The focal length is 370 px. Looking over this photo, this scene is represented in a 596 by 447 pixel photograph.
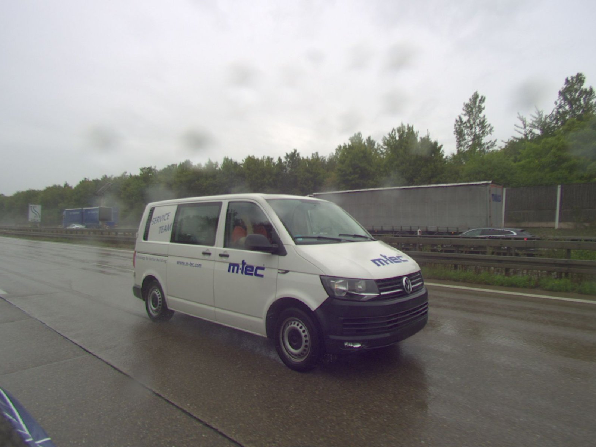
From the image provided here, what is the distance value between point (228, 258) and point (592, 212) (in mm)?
32889

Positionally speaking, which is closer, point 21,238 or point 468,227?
point 468,227

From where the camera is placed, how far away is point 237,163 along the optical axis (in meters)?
64.5

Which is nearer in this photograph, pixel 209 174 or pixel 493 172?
pixel 493 172

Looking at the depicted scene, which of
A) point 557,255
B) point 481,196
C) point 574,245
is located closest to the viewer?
point 574,245

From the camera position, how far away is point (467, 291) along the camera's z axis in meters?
9.65

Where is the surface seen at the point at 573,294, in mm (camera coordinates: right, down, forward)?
(6107, 1532, 8101)

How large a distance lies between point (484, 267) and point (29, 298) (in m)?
11.1

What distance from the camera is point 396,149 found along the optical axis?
133 ft

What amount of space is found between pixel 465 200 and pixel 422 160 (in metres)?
16.5

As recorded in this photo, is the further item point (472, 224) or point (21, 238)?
point (21, 238)

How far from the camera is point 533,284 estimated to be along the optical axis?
869 centimetres

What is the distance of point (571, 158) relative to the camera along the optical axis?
100.0 ft

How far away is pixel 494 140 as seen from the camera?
4830 cm

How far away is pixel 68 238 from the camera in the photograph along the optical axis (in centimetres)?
3252

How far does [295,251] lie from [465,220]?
20.0 meters

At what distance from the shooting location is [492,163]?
32.7 meters

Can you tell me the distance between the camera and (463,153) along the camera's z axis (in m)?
49.1

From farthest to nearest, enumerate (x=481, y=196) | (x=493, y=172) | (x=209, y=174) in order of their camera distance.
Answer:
(x=209, y=174) > (x=493, y=172) > (x=481, y=196)

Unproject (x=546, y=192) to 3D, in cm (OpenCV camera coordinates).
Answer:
(2029, -246, 2980)

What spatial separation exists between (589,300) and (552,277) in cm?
172

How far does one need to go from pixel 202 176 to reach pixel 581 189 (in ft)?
174

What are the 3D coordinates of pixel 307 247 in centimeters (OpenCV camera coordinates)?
(12, 32, 514)
